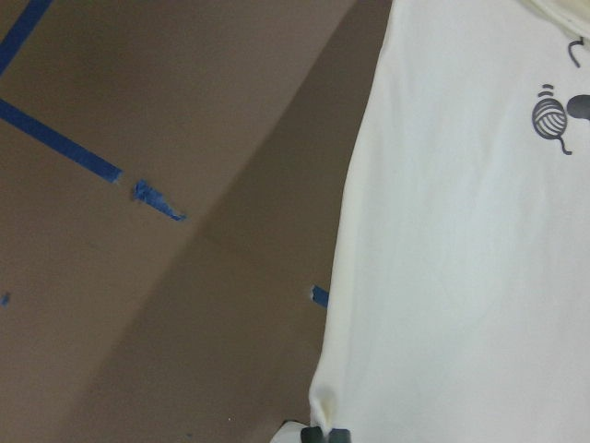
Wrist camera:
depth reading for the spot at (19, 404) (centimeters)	25.7
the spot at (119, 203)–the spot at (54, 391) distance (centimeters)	12.1
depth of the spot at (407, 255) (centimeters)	27.8
